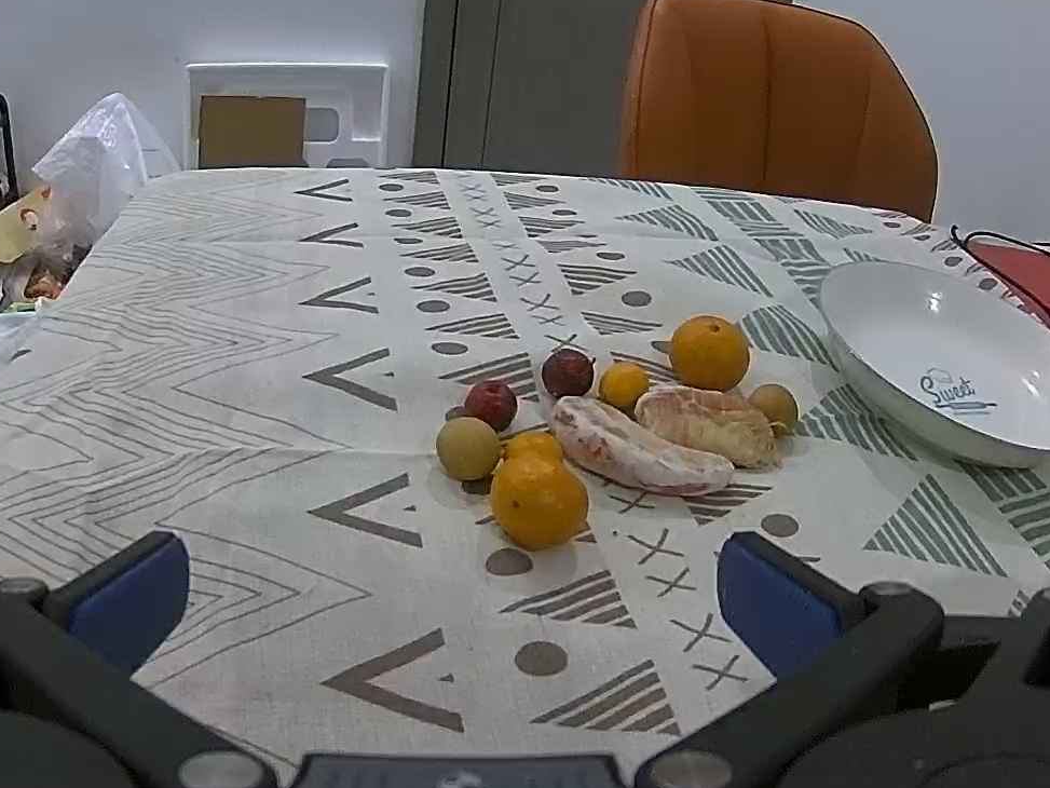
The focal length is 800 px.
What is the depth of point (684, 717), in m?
0.240
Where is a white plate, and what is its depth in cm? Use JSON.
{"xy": [937, 355], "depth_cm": 45.8}
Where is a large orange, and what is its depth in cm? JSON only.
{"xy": [709, 351], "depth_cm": 39.7}
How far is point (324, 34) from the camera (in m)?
1.681
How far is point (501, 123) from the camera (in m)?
1.832
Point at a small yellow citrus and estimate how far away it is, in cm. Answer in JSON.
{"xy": [625, 384], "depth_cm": 38.1}
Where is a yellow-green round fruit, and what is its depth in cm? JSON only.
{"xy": [468, 448], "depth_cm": 33.2}
